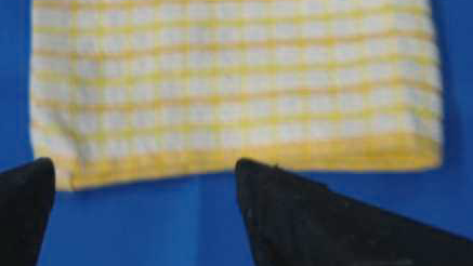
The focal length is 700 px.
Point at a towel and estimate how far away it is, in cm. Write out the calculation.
Position in the image: (236, 30)
Opposite edges: (31, 55), (434, 30)
Size in the image = √((434 − 31)² + (55 − 30)²) = 404 px
Real size ≈ 18.1 cm
Distance = focal length × real size ÷ size in the image = 700 × 18.1 ÷ 404 = 31.4 cm
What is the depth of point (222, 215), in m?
0.307
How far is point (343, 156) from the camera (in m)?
0.300
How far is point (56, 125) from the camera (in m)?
0.310
